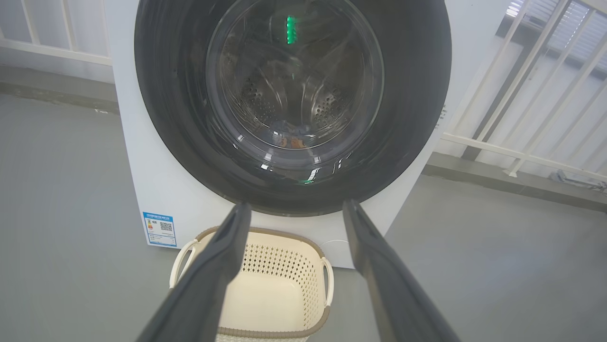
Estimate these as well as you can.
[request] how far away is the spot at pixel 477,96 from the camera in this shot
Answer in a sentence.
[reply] The camera sees the spot at pixel 477,96 at a depth of 1225 millimetres.
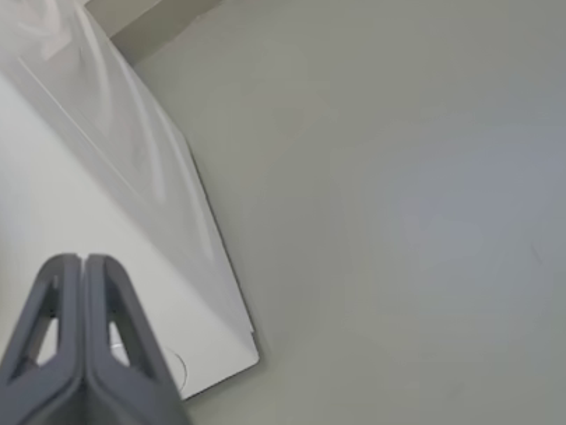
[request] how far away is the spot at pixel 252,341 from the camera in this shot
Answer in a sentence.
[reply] The camera sees the spot at pixel 252,341 at a depth of 617 millimetres.
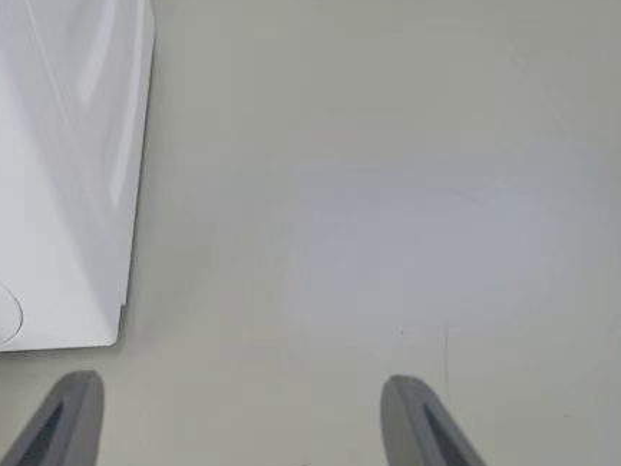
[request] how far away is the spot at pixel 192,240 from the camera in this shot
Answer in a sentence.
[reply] The camera sees the spot at pixel 192,240 at a depth of 549 millimetres.
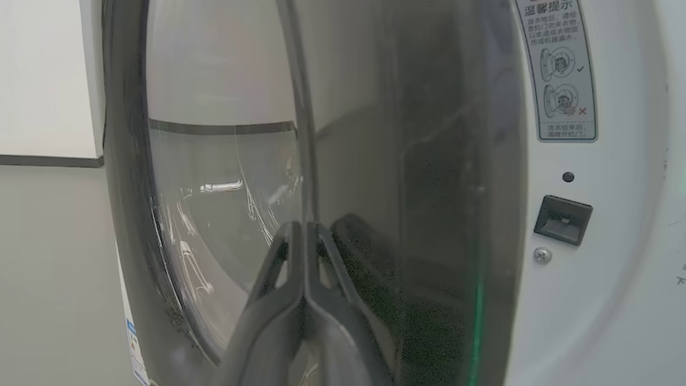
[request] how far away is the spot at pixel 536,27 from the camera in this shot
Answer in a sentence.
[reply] The camera sees the spot at pixel 536,27 at a depth of 188 millimetres.
